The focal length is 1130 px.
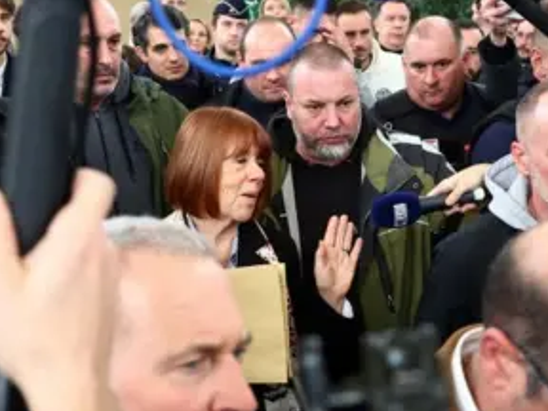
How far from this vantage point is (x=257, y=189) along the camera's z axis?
8.72ft

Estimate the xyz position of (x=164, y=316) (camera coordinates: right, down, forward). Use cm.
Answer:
(-12, 12, 126)

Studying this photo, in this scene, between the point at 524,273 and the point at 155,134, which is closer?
the point at 524,273

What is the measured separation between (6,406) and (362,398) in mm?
254

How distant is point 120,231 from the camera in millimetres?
1366

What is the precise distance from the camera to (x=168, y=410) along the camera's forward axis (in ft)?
4.08

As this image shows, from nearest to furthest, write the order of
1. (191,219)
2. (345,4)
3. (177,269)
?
(177,269) → (191,219) → (345,4)

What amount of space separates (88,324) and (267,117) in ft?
10.9

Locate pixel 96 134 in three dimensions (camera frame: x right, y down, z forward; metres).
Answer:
(-0.54, -0.22, 3.41)

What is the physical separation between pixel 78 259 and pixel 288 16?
639 cm

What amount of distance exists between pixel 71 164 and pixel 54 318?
119 millimetres

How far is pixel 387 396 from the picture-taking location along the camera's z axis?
0.58m

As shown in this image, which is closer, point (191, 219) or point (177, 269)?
point (177, 269)

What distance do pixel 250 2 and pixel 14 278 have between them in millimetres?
7950

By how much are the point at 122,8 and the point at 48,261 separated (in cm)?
1660

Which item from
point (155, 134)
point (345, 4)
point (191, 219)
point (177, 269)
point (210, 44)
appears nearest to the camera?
point (177, 269)

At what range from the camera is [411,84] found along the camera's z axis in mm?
4306

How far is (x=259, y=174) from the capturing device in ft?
8.71

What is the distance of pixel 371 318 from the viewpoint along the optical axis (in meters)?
2.80

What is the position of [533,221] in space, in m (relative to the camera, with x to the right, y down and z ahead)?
(0.57, 0.04, 2.52)

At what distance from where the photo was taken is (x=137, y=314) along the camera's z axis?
1261 mm

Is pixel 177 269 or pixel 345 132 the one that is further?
pixel 345 132

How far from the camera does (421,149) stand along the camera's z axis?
3352mm
